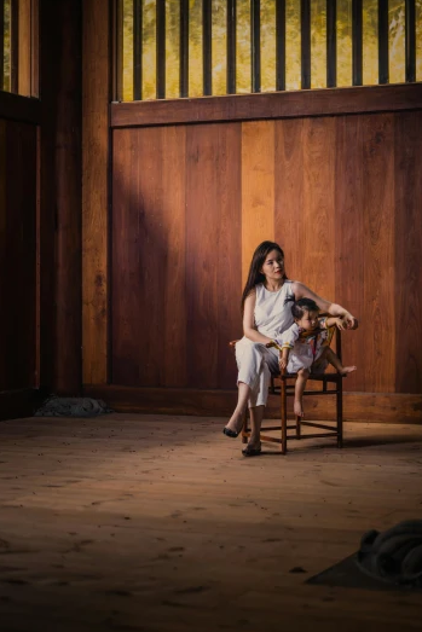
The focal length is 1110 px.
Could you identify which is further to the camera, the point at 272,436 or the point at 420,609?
the point at 272,436

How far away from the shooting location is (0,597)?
2728 mm

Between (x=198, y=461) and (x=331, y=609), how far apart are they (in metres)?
2.40

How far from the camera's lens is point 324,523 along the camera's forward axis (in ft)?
11.8

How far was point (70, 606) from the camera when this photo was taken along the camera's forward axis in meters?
2.65

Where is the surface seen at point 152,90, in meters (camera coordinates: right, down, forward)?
(-0.36, -1.41, 6.90)

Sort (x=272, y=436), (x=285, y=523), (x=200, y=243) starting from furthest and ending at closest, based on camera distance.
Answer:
(x=200, y=243)
(x=272, y=436)
(x=285, y=523)

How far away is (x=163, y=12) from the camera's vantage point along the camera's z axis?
22.4ft

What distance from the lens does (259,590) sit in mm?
2785

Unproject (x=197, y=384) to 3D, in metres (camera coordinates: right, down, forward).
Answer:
(-0.08, 0.42, 6.79)

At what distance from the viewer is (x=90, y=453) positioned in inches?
206

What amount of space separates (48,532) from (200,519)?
505mm

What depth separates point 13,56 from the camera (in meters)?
6.73

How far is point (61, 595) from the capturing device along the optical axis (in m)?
2.75

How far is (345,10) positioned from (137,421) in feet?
8.82

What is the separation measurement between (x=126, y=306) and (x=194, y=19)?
1.82 meters

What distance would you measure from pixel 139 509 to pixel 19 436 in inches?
83.7

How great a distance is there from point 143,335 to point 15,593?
420 centimetres

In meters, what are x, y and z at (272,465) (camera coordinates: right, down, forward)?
(0.27, 0.65, 4.84)

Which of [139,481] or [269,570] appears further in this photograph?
[139,481]

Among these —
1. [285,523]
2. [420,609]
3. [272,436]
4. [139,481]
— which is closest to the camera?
[420,609]

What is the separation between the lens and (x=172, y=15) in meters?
6.80

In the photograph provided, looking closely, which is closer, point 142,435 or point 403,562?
point 403,562
